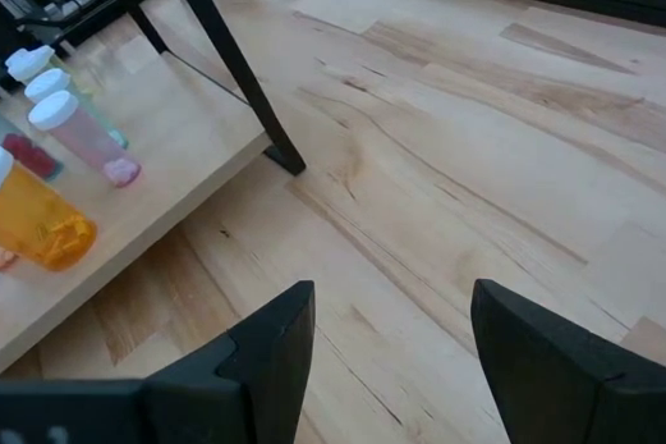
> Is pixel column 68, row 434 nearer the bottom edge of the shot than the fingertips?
Yes.
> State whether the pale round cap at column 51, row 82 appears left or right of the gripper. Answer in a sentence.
Relative to the end effector, the pale round cap at column 51, row 82 falls on the left.
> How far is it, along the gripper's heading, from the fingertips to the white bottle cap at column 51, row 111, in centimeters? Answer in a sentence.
The axial distance from the jaws to the white bottle cap at column 51, row 111 is 15cm.
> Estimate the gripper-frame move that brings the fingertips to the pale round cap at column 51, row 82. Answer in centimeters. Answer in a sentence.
In the end effector's own frame, reaching the pale round cap at column 51, row 82 takes a move of 20cm left, 5cm up and 18cm forward.
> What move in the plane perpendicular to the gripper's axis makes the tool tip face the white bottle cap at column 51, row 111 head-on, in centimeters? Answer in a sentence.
To point right at the white bottle cap at column 51, row 111, I need to shift 18cm left and 3cm up.
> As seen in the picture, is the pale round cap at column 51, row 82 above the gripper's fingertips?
Yes.
